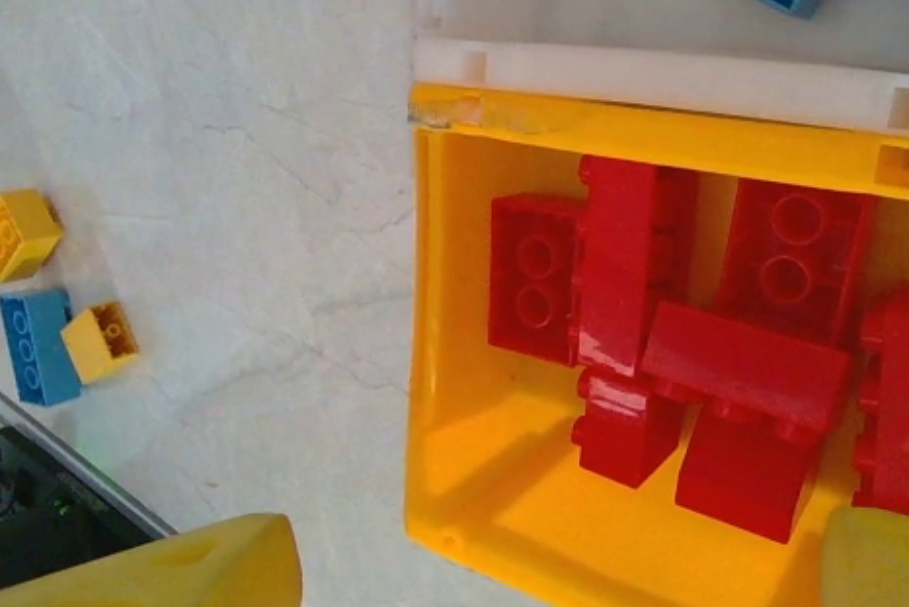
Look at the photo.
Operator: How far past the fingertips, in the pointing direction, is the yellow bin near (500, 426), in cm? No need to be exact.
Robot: Approx. 12 centimetres.
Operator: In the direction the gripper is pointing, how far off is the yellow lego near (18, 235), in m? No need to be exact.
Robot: About 0.30 metres, forward only.
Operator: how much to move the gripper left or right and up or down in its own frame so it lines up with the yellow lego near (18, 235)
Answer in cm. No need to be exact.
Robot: Shift 28 centimetres to the left and 9 centimetres down.
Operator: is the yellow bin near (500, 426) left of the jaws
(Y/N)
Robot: Y
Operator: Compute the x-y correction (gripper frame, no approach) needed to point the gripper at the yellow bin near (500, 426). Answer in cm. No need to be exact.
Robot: The sideways and vertical offset from the gripper's axis to the yellow bin near (500, 426) is 2 centimetres to the left and 8 centimetres down.
